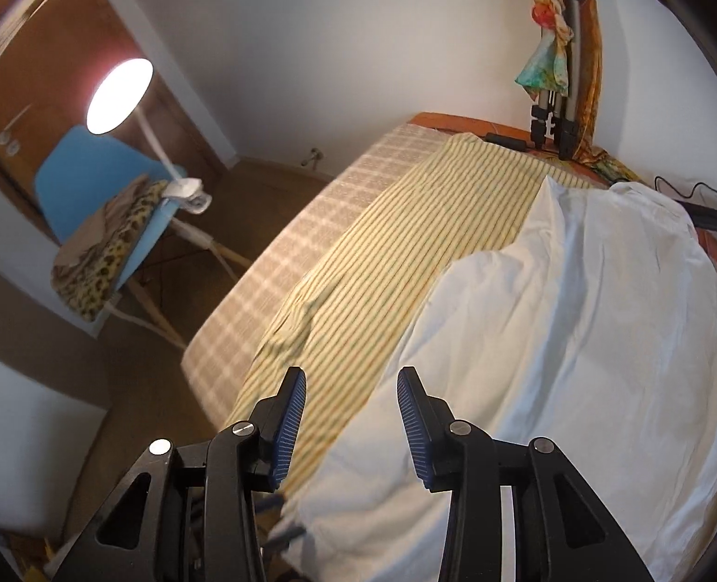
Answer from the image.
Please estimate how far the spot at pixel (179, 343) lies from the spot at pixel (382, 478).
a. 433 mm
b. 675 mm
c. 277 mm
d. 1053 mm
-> b. 675 mm
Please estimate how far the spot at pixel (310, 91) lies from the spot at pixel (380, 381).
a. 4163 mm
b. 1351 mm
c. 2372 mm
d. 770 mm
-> d. 770 mm
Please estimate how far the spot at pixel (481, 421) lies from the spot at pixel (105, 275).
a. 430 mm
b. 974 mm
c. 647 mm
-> c. 647 mm
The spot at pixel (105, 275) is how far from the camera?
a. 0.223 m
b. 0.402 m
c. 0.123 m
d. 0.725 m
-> b. 0.402 m
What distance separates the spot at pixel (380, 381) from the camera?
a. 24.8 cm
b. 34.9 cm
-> a. 24.8 cm
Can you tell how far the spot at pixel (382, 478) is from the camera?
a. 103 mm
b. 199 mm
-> b. 199 mm
